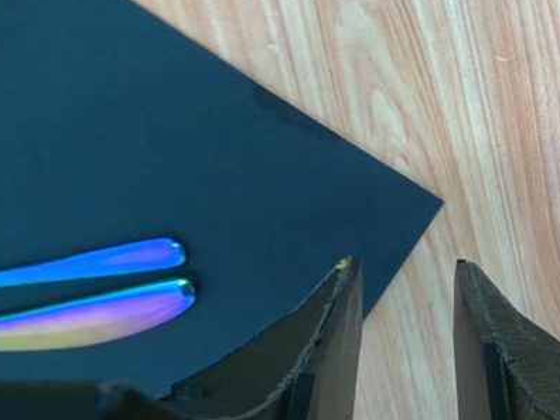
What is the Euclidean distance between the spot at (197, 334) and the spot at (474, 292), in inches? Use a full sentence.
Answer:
The direct distance between the spot at (197, 334) and the spot at (474, 292) works out to 5 in.
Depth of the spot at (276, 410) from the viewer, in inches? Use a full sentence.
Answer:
Along the camera's viewing axis, the spot at (276, 410) is 3 in out.
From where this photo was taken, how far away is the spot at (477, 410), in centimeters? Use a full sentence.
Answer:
From the viewpoint of this photo, the spot at (477, 410) is 10 cm away.
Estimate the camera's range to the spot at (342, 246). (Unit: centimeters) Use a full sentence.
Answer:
The camera is separated from the spot at (342, 246) by 19 cm.
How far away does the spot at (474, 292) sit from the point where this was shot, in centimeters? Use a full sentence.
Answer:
The camera sees the spot at (474, 292) at a depth of 12 cm.
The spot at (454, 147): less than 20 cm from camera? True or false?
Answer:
true
